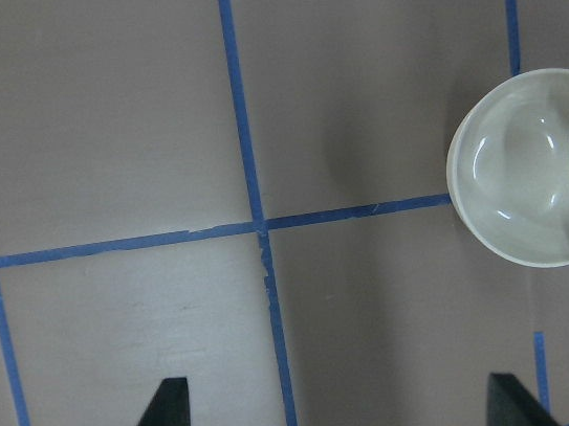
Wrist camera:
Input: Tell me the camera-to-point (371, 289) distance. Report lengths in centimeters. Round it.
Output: 44 centimetres
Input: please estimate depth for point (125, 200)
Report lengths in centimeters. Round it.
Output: 43 centimetres
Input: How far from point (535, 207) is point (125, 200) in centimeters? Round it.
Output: 36 centimetres
